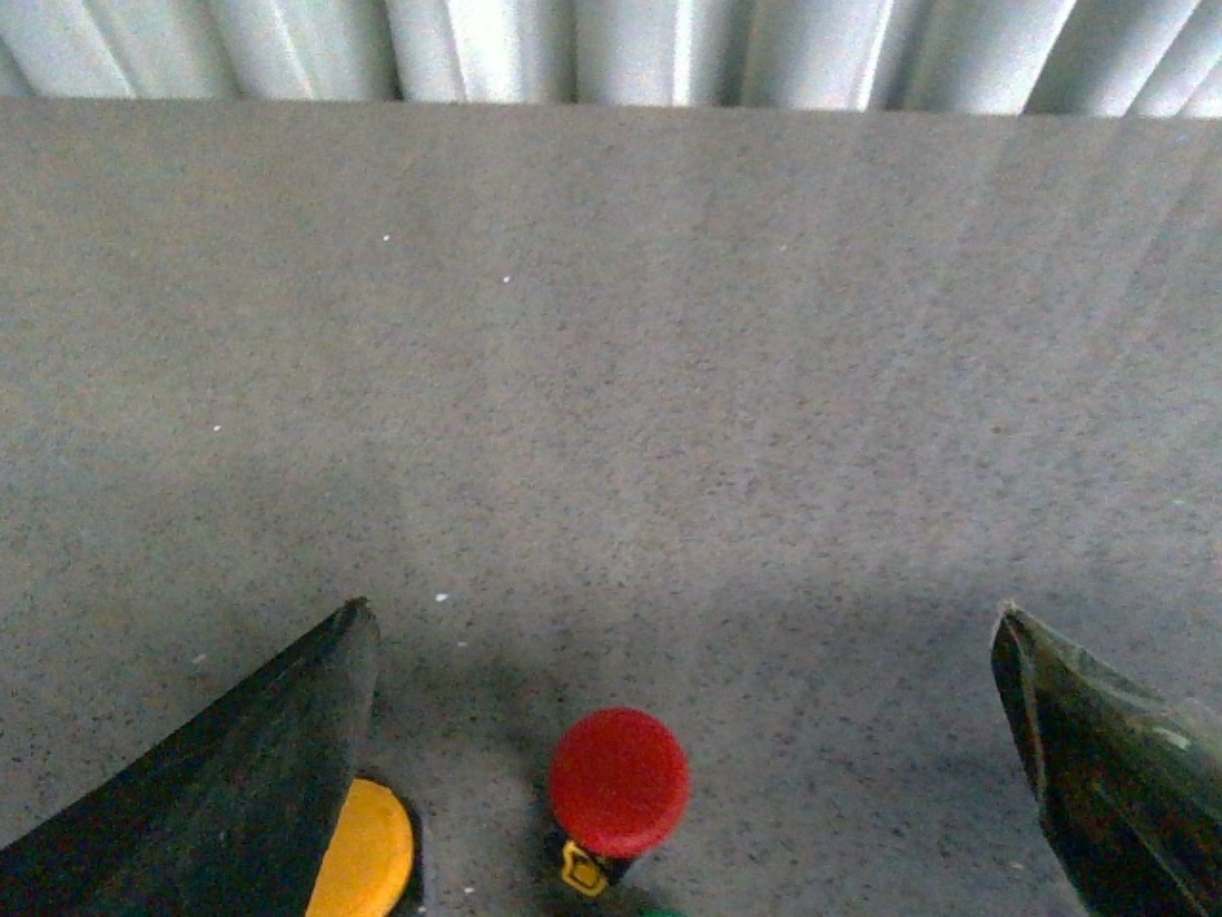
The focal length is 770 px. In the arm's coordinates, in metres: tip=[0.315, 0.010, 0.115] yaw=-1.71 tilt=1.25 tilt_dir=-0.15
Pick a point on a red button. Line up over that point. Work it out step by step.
Red button: at (619, 778)
Spot straight below the gripper: (618, 864)
Gap right in the picture: about -0.001 m
Gap up in the picture: about 0.020 m
Picture right, in the arm's axes = (cos(yaw), sin(yaw)) = (cos(-1.71), sin(-1.71)) = (-0.139, -0.990)
Picture up, in the arm's axes = (-sin(yaw), cos(yaw)) = (0.990, -0.139)
Move = gap right * picture right + gap up * picture up = -0.001 * (-0.139, -0.990) + 0.020 * (0.990, -0.139) = (0.020, -0.002) m
New position = tip + move = (0.315, 0.010) + (0.020, -0.002) = (0.335, 0.008) m
Distance to move = sqrt(0.020^2 + (-0.002)^2) = 0.02010 m
Lined up already (within 0.02 m)? 0.02010 >= 0.02, so no
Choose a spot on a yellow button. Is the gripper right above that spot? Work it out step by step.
Yellow button: at (367, 851)
Spot straight below the gripper: (618, 864)
Gap right in the picture: about -0.063 m
Gap up in the picture: about 0.003 m
Picture right, in the arm's axes = (cos(yaw), sin(yaw)) = (cos(-1.71), sin(-1.71)) = (-0.139, -0.990)
Picture up, in the arm's axes = (-sin(yaw), cos(yaw)) = (0.990, -0.139)
Move = gap right * picture right + gap up * picture up = -0.063 * (-0.139, -0.990) + 0.003 * (0.990, -0.139) = (0.012, 0.062) m
New position = tip + move = (0.315, 0.010) + (0.012, 0.062) = (0.327, 0.072) m
Distance to move = sqrt(0.012^2 + 0.062^2) = 0.063 m
Lined up (within 0.02 m)? 0.063 >= 0.02, so no
